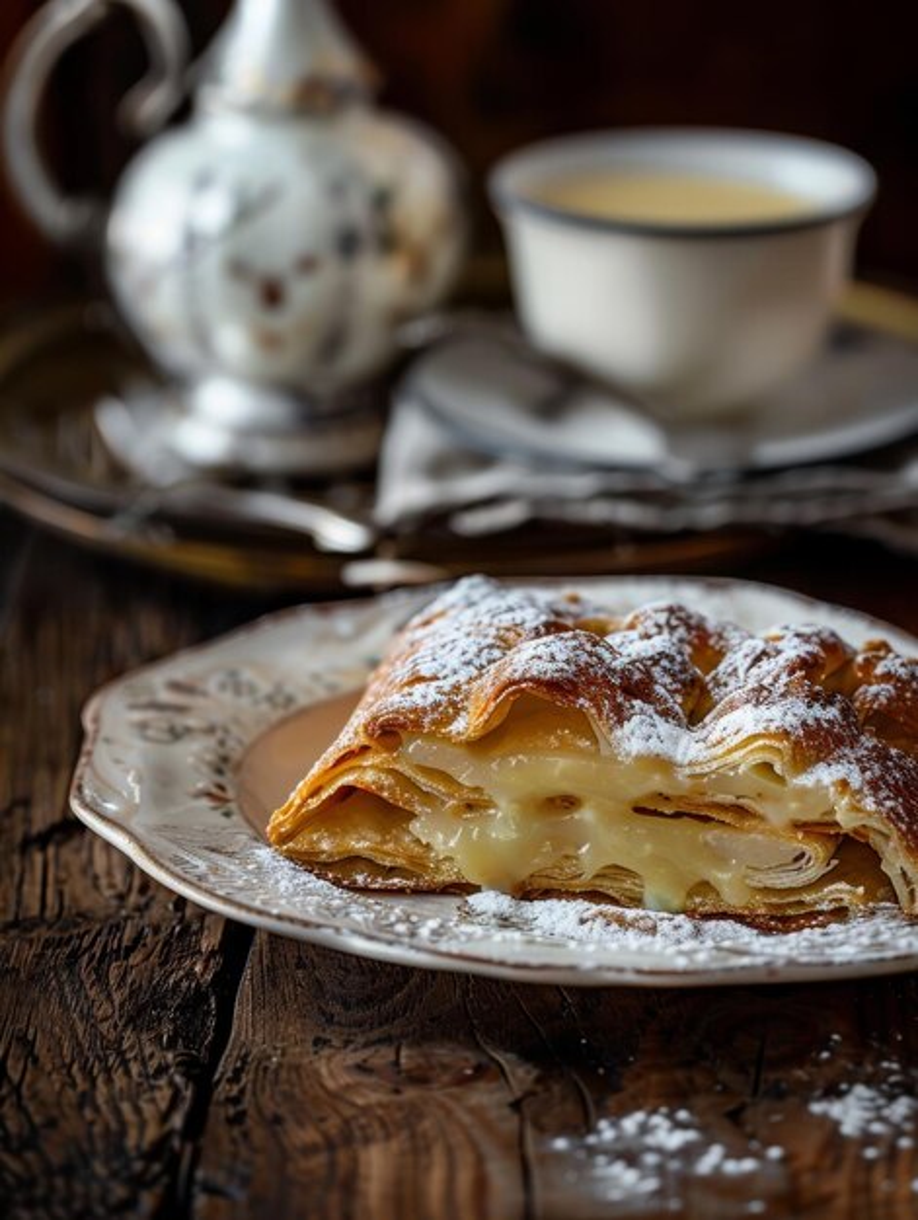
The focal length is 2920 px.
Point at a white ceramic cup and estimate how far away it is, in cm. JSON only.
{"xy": [685, 273], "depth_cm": 70.7}
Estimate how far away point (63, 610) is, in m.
0.674
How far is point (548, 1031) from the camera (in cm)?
49.1
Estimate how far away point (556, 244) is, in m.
0.721
